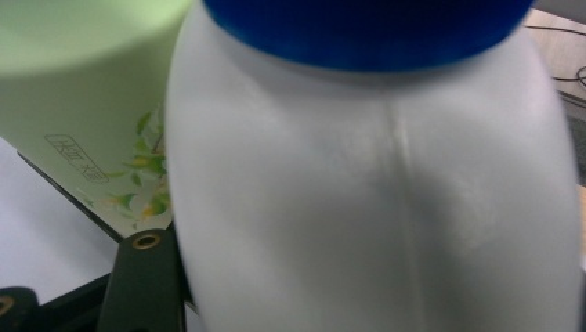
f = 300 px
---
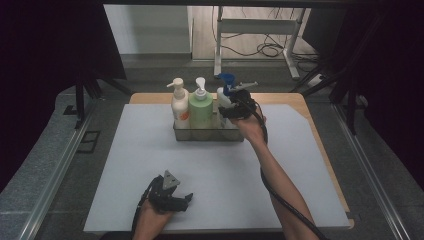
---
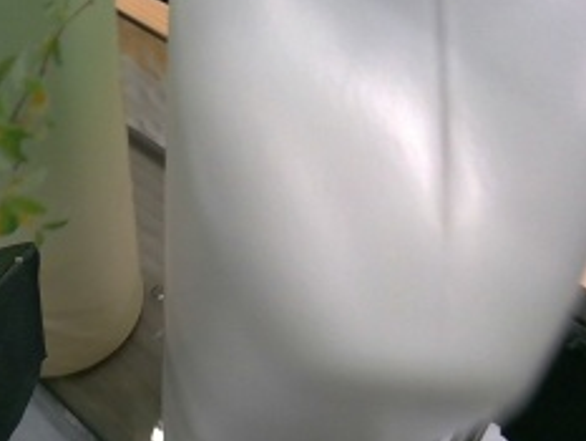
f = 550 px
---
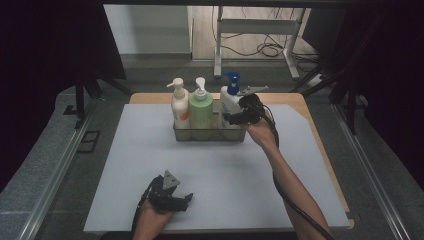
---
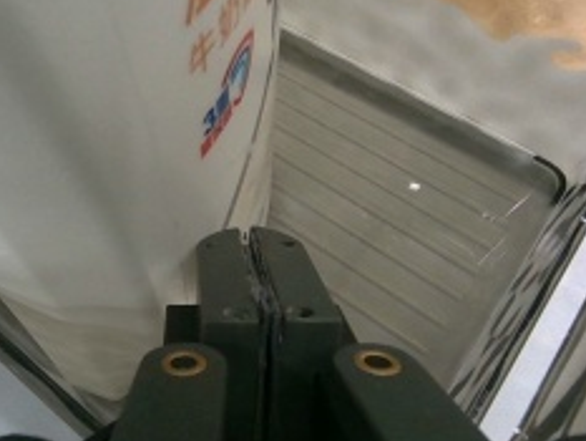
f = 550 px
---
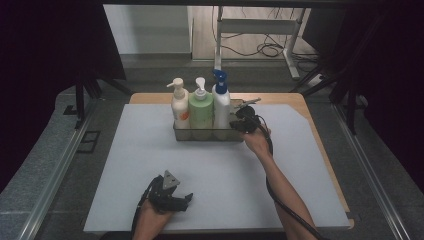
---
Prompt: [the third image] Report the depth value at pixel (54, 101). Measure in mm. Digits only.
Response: 119

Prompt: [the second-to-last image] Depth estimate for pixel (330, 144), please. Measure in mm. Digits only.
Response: 193

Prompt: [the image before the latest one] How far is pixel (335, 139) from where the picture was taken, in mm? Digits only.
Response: 194

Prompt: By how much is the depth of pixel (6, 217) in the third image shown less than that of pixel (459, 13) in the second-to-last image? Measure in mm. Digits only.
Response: 38

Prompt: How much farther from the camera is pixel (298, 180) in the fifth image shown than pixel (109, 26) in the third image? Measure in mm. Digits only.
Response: 58

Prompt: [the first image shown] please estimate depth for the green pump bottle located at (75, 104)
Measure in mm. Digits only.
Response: 74

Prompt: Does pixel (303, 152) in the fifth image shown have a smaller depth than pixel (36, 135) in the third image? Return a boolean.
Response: False

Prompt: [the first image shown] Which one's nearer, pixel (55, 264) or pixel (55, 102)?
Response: pixel (55, 102)

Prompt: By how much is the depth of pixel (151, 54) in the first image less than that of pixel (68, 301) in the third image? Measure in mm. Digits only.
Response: 100

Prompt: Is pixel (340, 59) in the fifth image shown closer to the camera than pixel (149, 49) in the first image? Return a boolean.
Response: False

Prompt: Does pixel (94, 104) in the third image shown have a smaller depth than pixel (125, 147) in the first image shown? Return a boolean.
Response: False

